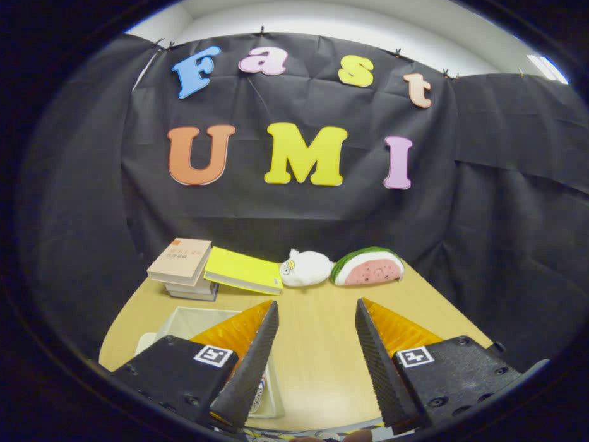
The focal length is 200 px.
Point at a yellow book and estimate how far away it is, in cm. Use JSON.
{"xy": [243, 269], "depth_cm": 60.5}
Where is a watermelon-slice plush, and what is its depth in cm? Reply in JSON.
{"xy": [368, 267], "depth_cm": 67.7}
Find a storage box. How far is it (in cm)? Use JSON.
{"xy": [189, 319], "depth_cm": 30.8}
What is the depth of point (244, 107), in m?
0.670
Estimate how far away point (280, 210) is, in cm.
84.4
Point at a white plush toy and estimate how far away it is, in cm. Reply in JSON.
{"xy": [307, 267], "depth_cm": 66.0}
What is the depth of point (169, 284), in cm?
45.1
